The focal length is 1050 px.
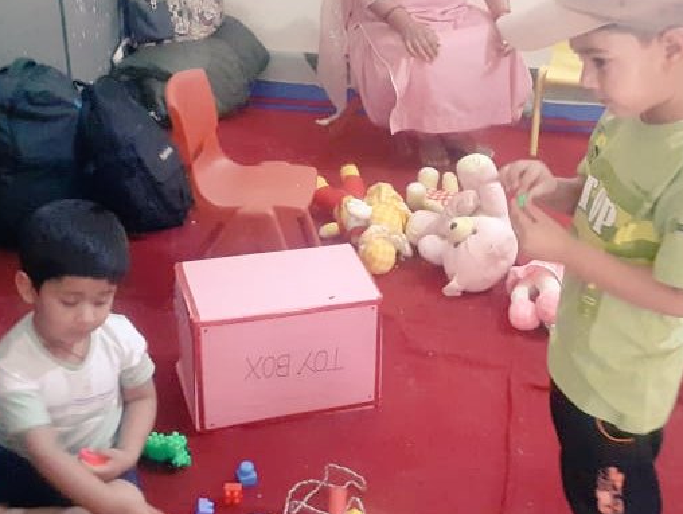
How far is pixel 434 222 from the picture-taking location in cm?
276

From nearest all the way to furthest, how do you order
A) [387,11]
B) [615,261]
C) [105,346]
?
[615,261] → [105,346] → [387,11]

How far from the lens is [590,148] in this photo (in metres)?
1.46

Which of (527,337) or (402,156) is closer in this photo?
(527,337)

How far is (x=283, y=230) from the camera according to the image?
8.53ft

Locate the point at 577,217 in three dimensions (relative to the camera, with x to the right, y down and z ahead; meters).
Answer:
(0.33, -0.06, 1.46)

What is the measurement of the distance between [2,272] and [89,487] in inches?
49.1

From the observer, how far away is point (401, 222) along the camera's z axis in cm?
282

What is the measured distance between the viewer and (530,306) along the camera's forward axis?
7.98 feet

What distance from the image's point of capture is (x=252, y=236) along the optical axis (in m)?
2.62

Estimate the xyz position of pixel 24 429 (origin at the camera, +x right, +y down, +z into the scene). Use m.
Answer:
(-0.48, 0.26, 1.60)

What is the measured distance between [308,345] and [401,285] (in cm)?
65

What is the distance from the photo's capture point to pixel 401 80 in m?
3.27

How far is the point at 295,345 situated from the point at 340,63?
5.38 feet

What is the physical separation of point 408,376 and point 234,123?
5.64ft

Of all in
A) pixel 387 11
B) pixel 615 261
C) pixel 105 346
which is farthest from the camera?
pixel 387 11

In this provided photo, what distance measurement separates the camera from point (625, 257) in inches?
53.7

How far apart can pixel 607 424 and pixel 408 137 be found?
7.13ft

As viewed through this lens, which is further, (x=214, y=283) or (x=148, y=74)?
(x=148, y=74)

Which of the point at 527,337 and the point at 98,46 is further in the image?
the point at 98,46

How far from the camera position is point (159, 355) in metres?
2.34

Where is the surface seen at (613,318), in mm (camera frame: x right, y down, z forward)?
(357, 80, 1370)

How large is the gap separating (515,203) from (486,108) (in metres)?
2.07
